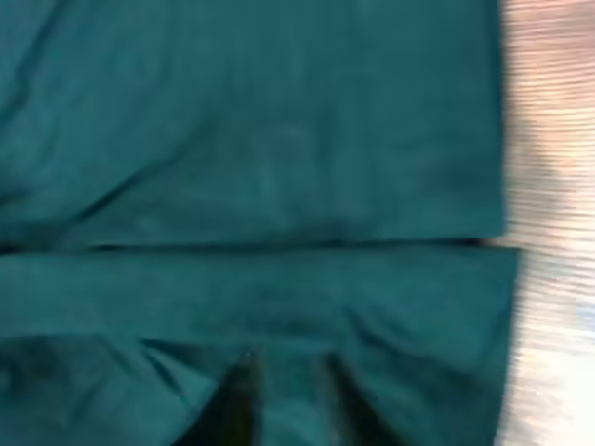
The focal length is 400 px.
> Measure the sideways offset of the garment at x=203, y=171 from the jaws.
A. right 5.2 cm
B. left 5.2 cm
B. left 5.2 cm
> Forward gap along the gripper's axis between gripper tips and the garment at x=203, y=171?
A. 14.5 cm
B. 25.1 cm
A. 14.5 cm
